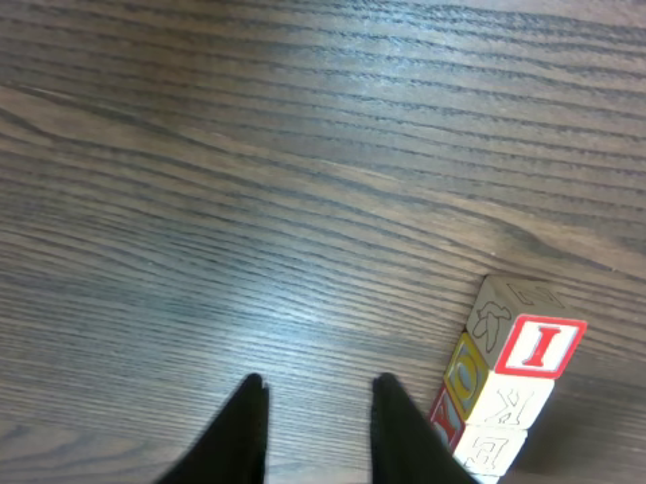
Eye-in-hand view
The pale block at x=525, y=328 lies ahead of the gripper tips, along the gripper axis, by 6.5 centimetres.
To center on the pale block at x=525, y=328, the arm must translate right.
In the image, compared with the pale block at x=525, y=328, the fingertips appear lower.
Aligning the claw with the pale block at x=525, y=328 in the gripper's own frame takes 8.2 centimetres right and 3.1 centimetres down.
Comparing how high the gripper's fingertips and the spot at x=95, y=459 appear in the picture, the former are higher.
